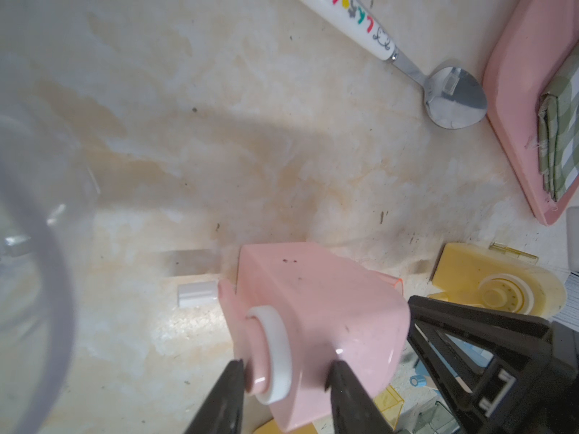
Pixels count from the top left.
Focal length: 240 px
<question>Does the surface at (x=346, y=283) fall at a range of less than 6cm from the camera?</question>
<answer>No.</answer>
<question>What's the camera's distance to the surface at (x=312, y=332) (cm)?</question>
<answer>8.6cm.</answer>
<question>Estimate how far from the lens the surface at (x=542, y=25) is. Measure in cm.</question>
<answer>22.8cm.</answer>
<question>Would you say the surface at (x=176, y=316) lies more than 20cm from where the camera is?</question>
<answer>No.</answer>
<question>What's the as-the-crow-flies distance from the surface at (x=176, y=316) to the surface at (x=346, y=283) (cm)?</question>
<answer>9.7cm.</answer>
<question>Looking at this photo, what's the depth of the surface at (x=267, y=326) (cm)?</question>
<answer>9.1cm.</answer>
